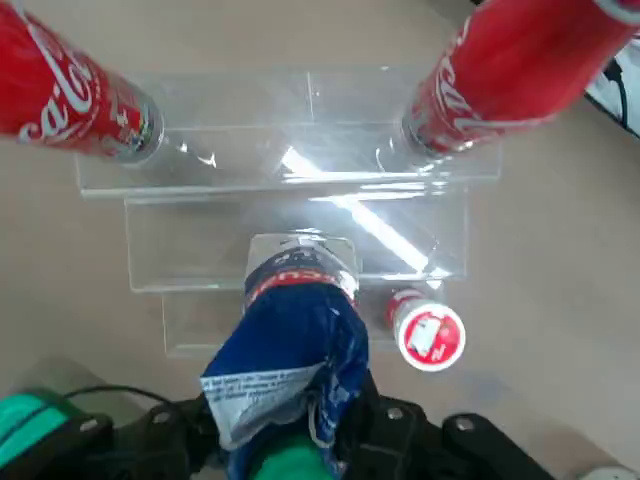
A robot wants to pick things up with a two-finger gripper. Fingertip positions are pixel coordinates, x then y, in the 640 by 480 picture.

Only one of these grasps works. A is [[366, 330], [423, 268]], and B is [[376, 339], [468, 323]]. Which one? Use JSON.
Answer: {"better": "B", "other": "slips"}

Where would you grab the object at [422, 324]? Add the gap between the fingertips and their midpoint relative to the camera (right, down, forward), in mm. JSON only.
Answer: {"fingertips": [[388, 353], [456, 299]], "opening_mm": 76, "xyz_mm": [87, 72, 340]}

